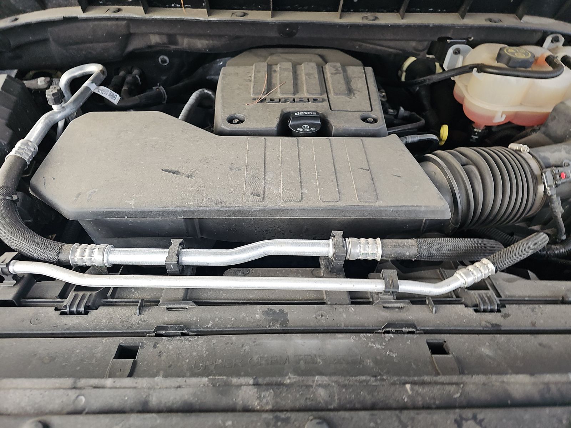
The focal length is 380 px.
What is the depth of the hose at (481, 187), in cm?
58.3
